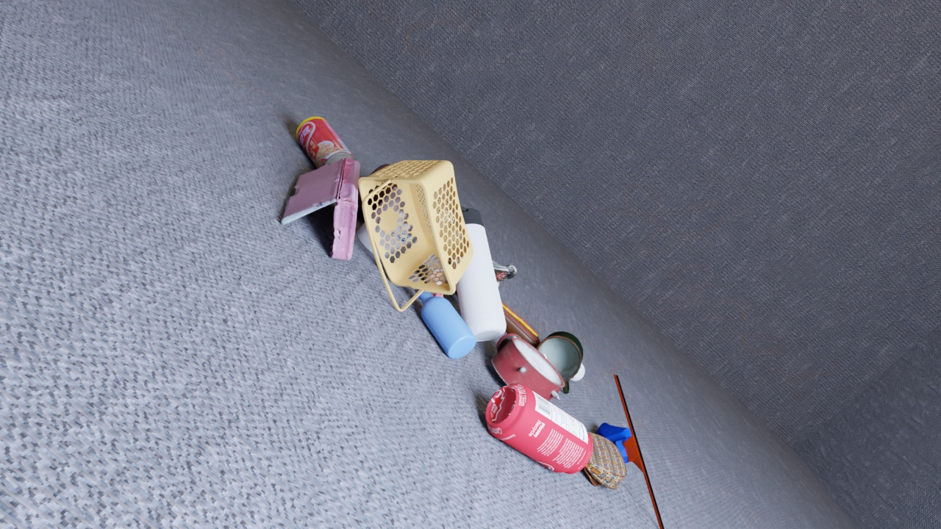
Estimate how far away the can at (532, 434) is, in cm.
87.9
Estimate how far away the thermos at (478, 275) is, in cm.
110.8
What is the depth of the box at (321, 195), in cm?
101.1
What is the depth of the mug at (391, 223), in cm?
111.1
